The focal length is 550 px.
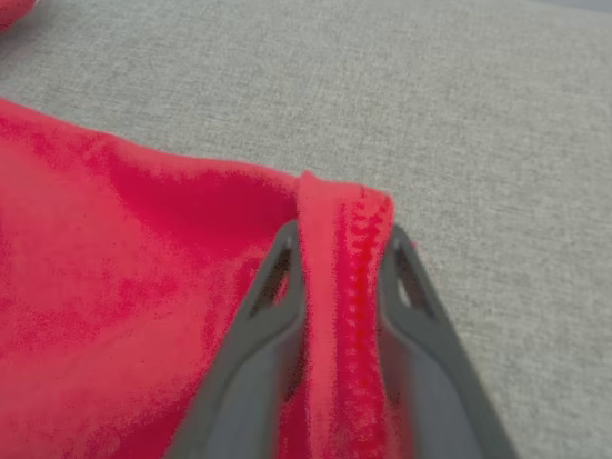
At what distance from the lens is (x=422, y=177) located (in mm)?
177

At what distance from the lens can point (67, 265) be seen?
14.5cm

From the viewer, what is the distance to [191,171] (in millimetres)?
154

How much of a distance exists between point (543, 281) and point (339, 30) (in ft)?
0.460

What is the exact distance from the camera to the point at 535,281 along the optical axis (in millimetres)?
153

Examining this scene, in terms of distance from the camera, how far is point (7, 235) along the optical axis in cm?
15.0

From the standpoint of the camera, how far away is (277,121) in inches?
7.56

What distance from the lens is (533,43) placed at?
23.2 cm

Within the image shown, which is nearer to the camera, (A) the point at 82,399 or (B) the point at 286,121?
(A) the point at 82,399

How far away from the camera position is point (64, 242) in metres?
0.149

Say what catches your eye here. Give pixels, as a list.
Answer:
- hem (340, 258)

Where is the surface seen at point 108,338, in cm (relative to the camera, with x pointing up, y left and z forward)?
(-2.6, 4.7, 13.4)

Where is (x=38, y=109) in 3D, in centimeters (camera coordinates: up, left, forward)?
(4.2, 9.4, 19.5)

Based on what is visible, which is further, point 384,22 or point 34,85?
point 384,22

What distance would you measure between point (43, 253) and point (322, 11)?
164 millimetres

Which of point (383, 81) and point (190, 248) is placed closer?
point (190, 248)

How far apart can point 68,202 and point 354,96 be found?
0.344ft

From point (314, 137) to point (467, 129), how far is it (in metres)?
0.055
